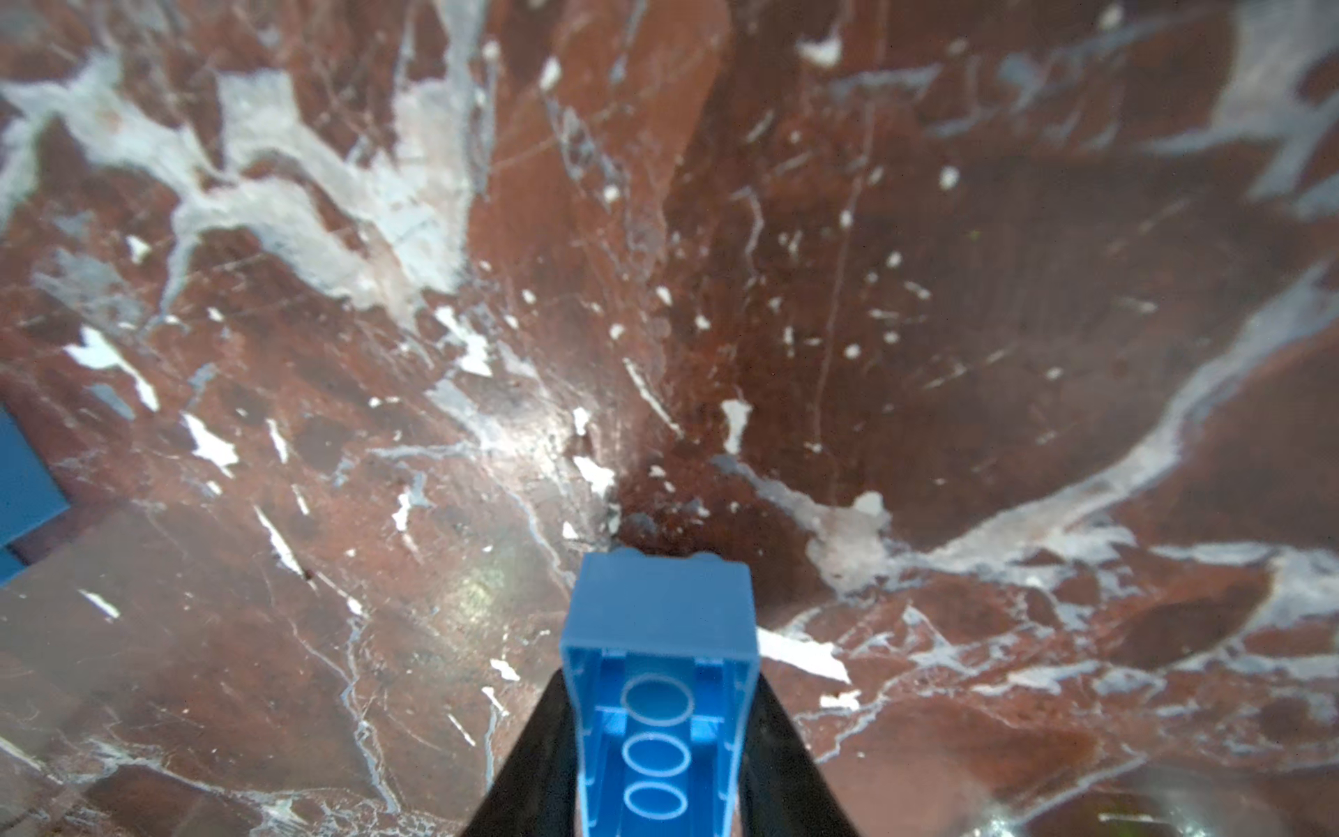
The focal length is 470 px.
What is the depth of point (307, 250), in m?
0.076
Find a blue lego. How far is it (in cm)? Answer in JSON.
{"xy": [657, 646], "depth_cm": 7.4}
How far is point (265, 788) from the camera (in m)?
0.181
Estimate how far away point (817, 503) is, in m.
0.088
